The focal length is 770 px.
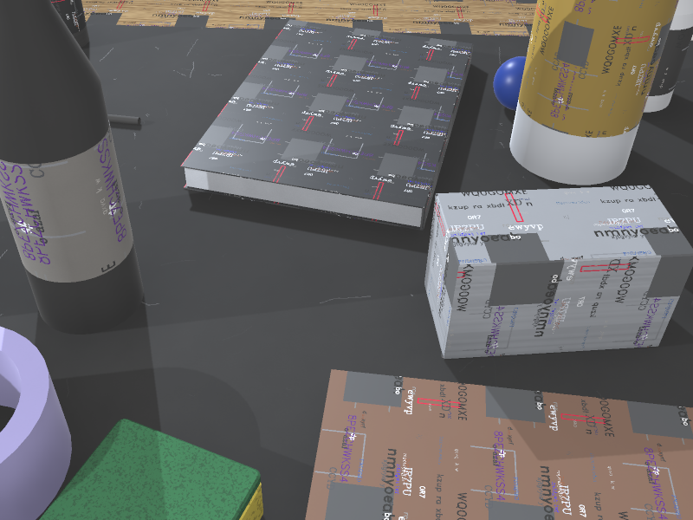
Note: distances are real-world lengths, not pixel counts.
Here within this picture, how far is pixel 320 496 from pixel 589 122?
0.322 m

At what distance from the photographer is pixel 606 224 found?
40.5cm

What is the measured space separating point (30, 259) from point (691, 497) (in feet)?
1.115

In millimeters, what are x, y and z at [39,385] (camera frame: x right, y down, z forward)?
(-137, 56, 343)

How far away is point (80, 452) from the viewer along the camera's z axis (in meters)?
0.373

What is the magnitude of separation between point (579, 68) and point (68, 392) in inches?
14.47

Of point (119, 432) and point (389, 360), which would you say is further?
point (389, 360)

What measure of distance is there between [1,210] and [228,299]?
0.181 meters

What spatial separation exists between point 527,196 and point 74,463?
0.272 m

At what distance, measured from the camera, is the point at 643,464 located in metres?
0.351

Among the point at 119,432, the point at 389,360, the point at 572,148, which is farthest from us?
the point at 572,148

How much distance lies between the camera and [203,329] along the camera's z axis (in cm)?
43.6

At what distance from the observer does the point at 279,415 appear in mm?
392

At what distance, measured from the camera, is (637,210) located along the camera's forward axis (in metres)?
0.416

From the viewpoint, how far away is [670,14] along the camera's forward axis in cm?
48.3

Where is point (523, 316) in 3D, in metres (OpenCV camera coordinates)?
(0.094, 0.030, 0.407)

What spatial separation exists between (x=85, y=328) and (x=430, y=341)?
0.194m

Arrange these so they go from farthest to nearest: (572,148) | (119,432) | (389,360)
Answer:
(572,148)
(389,360)
(119,432)

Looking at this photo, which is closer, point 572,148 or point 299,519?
point 299,519

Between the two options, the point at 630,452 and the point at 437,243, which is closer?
the point at 630,452

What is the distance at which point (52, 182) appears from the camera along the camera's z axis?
14.32 inches

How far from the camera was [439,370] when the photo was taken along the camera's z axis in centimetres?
41.8

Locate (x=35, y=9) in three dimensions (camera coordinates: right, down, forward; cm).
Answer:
(-13.4, -10.7, 32.8)
